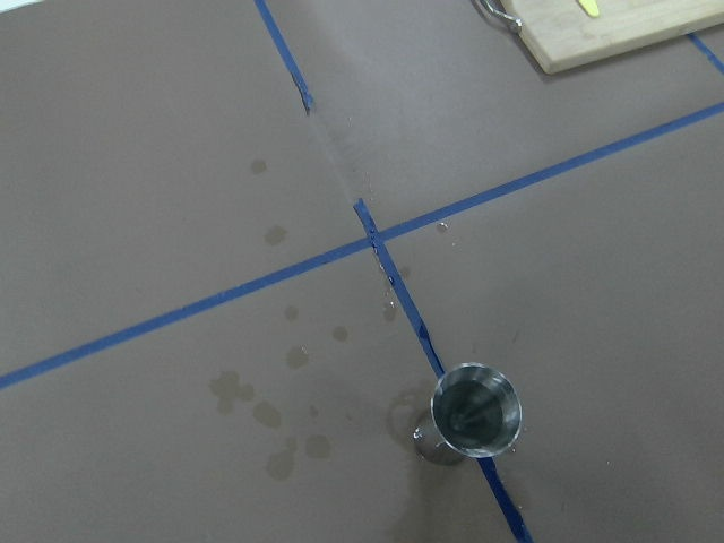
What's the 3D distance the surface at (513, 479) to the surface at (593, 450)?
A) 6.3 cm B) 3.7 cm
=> A
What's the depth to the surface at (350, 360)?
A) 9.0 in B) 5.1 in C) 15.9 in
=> C
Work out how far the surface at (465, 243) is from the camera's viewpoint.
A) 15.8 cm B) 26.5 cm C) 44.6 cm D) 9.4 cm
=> C
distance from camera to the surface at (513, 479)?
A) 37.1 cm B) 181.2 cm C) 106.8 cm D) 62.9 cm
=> A
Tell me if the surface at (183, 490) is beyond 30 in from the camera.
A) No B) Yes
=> A
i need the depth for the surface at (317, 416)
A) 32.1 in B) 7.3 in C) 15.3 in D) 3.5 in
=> C
